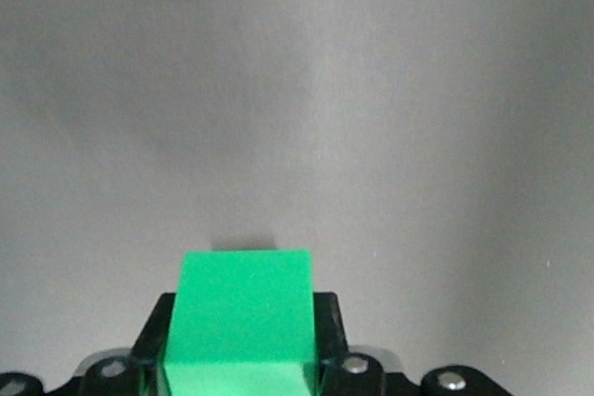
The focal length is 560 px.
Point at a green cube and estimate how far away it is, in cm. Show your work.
Position in the image: (240, 350)
Edge pixels: (167, 347), (314, 343)
Size in the image = √((314 − 167)² + (347 − 343)²) = 147 px
Real size ≈ 3.4 cm
Depth = focal length × real size ÷ size in the image = 560 × 3.4 ÷ 147 = 13.0 cm
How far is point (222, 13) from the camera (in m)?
0.232
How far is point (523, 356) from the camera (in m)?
0.421
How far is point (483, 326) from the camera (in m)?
0.392
